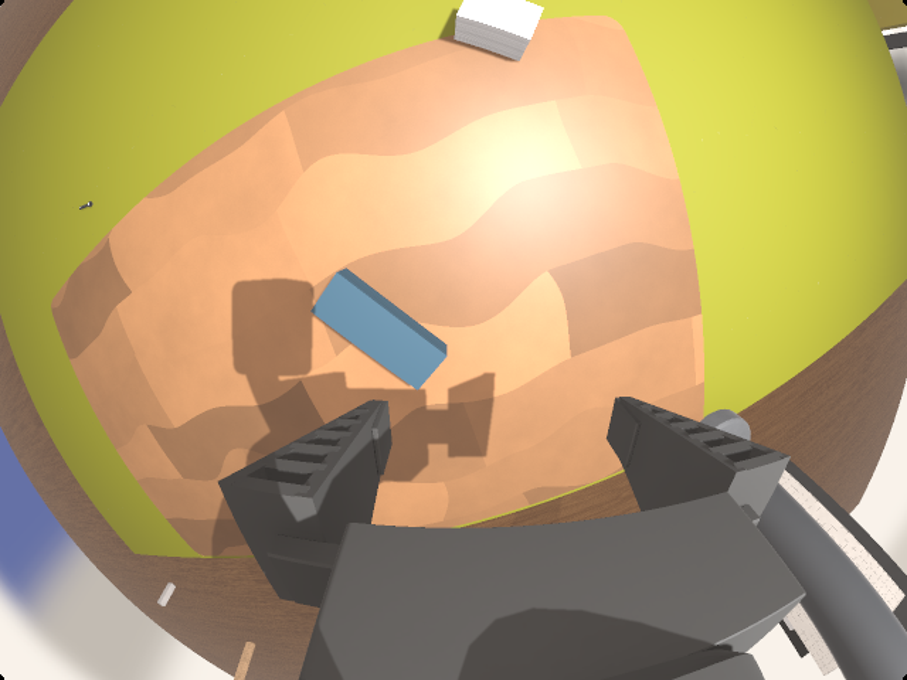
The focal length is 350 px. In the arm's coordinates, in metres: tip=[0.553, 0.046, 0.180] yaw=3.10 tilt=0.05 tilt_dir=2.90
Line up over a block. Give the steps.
Block: pixel (380, 329)
Where the gripper would land: (474, 328)
Gap right in the picture ≈ -0.055 m
Gap up in the picture ≈ 0.006 m
Picture right, in the arm's axes = (cos(yaw), sin(yaw)) = (cos(3.10), sin(3.10)) = (-0.999, 0.042)
Picture up, in the arm's axes = (-sin(yaw), cos(yaw)) = (-0.042, -0.999)
Move = gap right * picture right + gap up * picture up = -0.055 * (-0.999, 0.042) + 0.006 * (-0.042, -0.999) = (0.055, -0.008) m
Target = tip + move = (0.553, 0.046) + (0.055, -0.008) = (0.608, 0.038) m
Distance to move = sqrt(0.055^2 + (-0.008)^2) = 0.056 m
Lined up before the move (within 0.02 m)? 0.056 >= 0.02, so no
